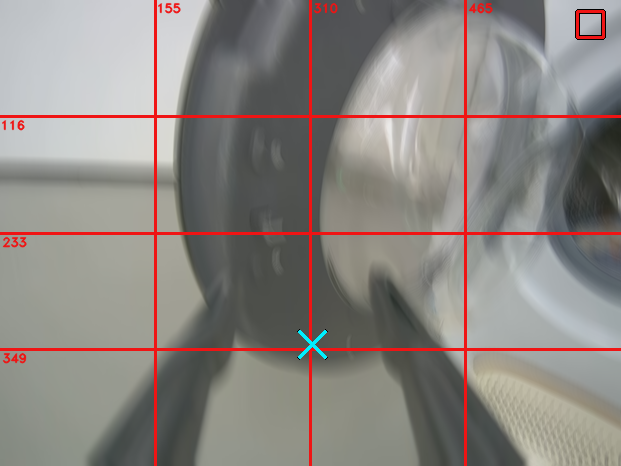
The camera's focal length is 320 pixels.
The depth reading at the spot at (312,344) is 0.28 m.
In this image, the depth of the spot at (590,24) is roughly 0.34 m.
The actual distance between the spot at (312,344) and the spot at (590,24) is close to 0.48 m.
